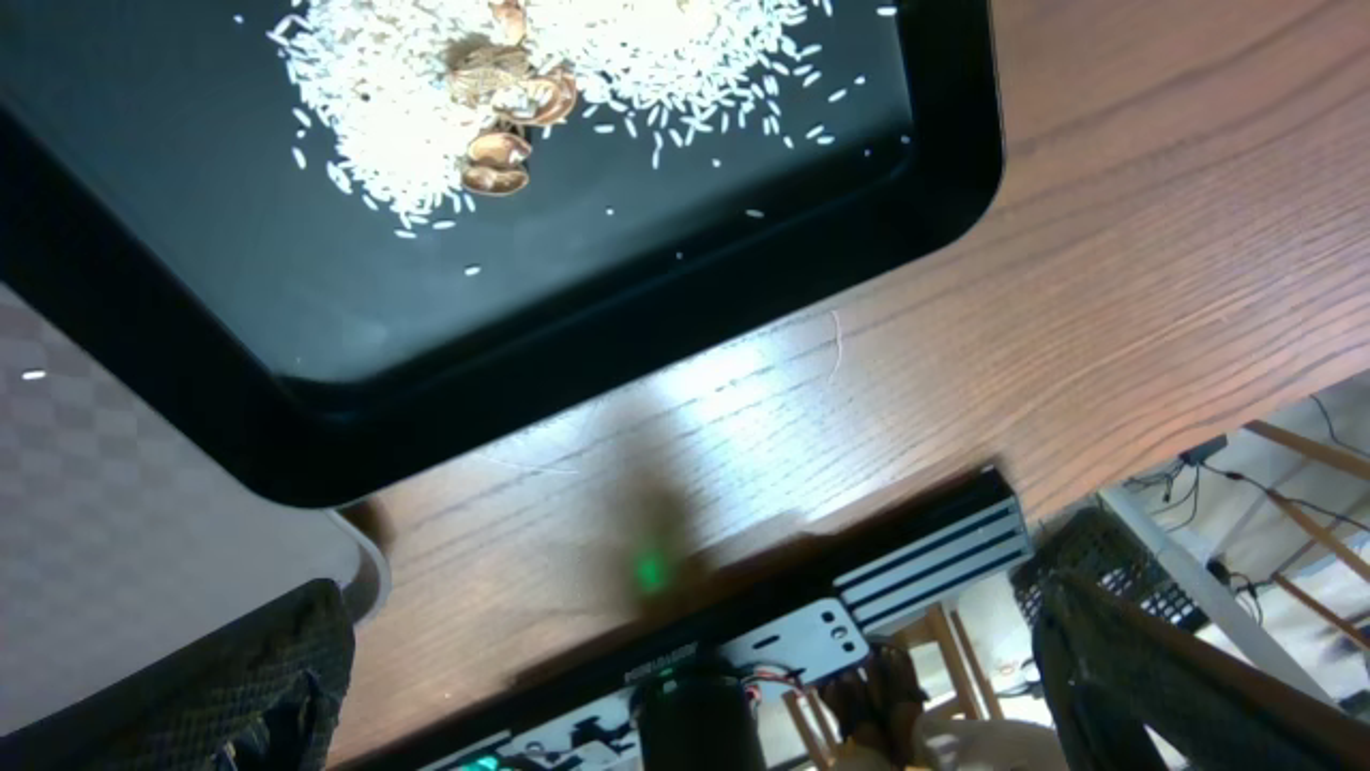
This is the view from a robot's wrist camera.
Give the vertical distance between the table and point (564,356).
1.7 cm
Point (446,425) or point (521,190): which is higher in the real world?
point (446,425)
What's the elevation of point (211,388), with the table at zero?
2.2 cm
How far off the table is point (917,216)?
2.4 cm
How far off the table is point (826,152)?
0.0 cm
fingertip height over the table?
17.7 cm
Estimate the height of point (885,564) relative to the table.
2.1 cm
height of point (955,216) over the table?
3.5 cm
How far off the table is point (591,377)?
3.4 cm
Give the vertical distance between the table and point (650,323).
2.0 cm
